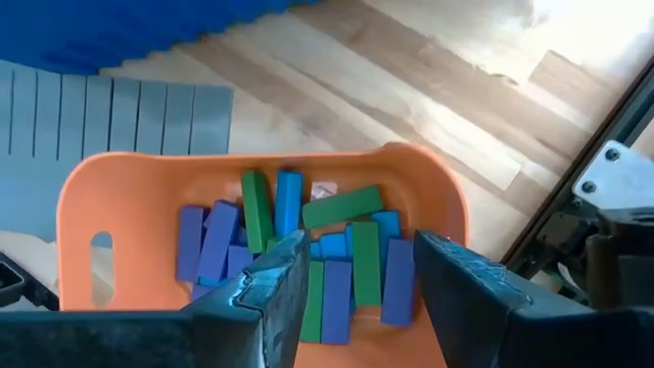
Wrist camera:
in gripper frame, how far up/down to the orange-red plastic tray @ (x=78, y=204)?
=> down by 0.044 m
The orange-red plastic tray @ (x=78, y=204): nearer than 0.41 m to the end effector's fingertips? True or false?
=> true
